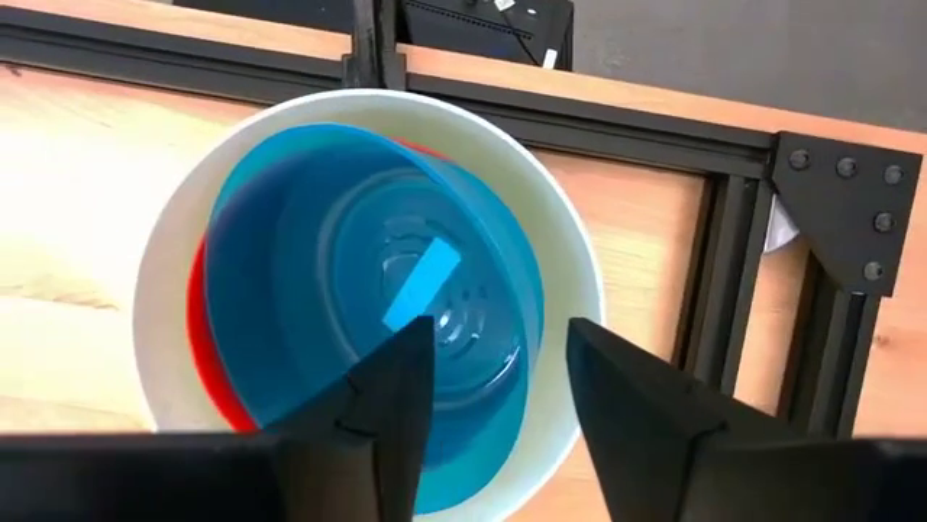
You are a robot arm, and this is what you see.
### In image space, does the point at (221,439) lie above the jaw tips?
No.

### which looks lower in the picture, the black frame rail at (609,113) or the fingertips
In the picture, the fingertips appear lower than the black frame rail at (609,113).

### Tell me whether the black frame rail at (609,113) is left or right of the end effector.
The answer is right.

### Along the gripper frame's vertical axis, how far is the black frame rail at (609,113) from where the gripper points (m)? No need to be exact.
Go 0.04 meters up.

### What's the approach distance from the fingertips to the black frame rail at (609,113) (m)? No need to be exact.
Around 0.11 meters to go.

